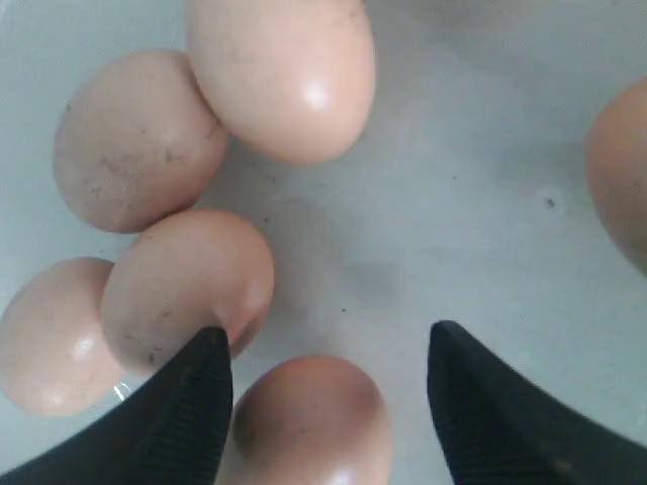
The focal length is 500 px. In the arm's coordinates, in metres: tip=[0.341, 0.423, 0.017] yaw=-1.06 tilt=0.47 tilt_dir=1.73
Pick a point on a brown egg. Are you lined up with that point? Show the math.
Brown egg: pixel (59, 368)
Going straight down, the gripper lands at: (328, 362)
Error right in the picture ≈ -0.082 m
Error up in the picture ≈ -0.015 m
Picture right, in the arm's axes = (cos(yaw), sin(yaw)) = (cos(-1.06), sin(-1.06)) = (0.489, -0.872)
Picture up, in the arm's axes = (-sin(yaw), cos(yaw)) = (0.872, 0.489)
Move = error right · picture right + error up · picture up = -0.082 · (0.489, -0.872) + (-0.015) · (0.872, 0.489) = (-0.053, 0.064) m
New position = tip + move = (0.341, 0.423) + (-0.053, 0.064) = (0.288, 0.487) m
Length of the move = √((-0.053)² + 0.064²) = 0.083 m
Lined up (within 0.02 m)? 0.083 ≥ 0.02, so no
